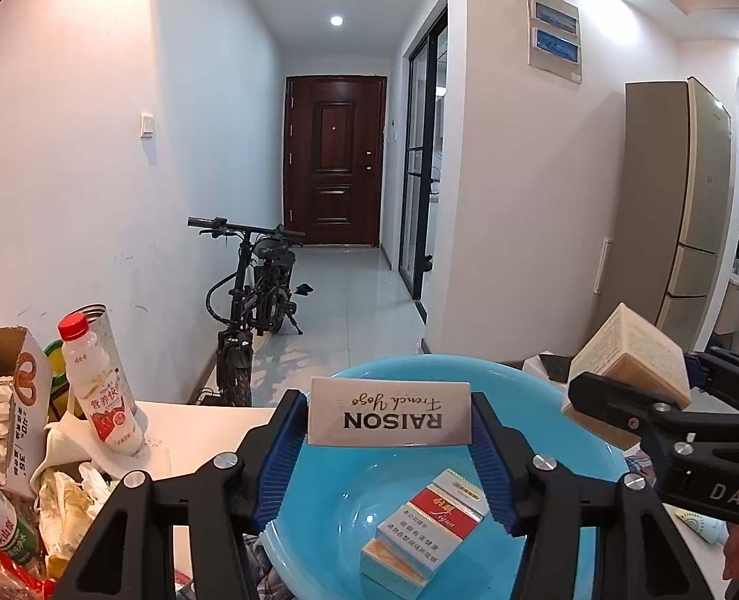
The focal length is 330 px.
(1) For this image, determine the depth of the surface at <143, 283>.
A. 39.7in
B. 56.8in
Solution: A.
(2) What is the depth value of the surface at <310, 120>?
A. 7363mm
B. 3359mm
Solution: B.
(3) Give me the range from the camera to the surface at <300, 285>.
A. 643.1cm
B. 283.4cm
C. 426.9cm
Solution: B.
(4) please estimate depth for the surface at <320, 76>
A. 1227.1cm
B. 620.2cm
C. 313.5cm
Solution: C.
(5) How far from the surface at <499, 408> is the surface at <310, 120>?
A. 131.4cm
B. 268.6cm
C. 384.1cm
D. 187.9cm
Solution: C.
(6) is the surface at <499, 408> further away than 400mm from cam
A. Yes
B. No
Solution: B.
